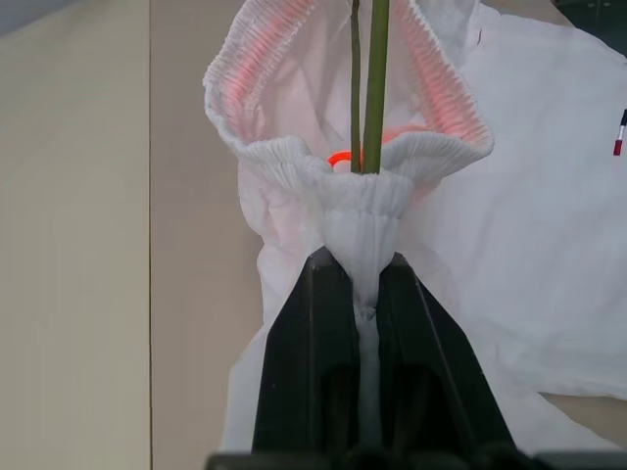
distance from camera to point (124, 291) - 32.8 centimeters.
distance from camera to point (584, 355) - 21.1 centimeters.
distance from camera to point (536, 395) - 21.0 centimeters.
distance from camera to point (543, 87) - 28.9 centimeters.
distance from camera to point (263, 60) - 13.5 centimeters.
